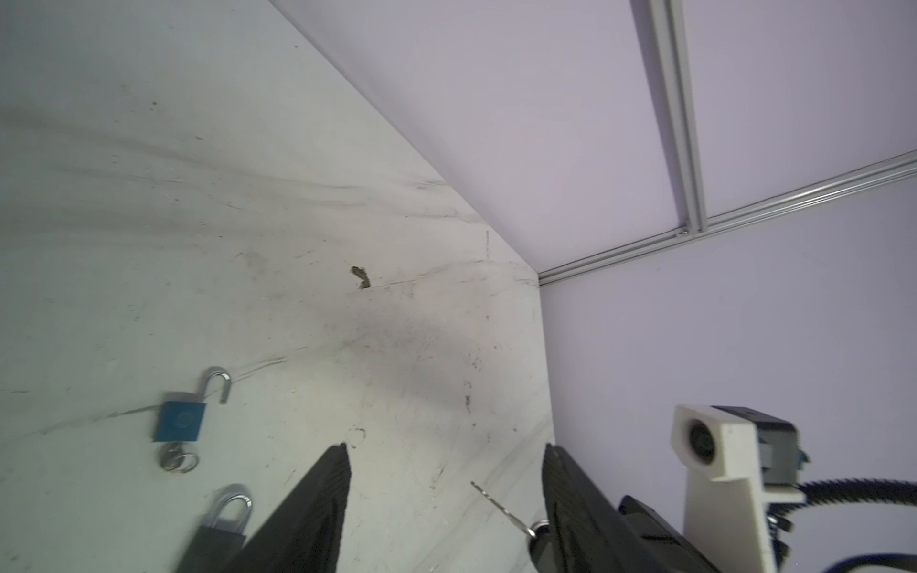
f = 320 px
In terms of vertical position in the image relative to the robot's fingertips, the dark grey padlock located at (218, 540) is further down.
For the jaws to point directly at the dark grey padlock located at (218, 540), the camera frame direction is down.
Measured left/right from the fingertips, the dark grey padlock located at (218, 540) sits 15.9 cm left.
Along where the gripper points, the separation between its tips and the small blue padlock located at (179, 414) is 10.3 cm.
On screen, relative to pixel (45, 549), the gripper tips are higher.
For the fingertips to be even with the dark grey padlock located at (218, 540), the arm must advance 6.5 cm.
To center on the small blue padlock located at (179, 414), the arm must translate left.
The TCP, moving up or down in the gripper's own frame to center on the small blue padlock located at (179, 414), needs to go 9.0 cm down.
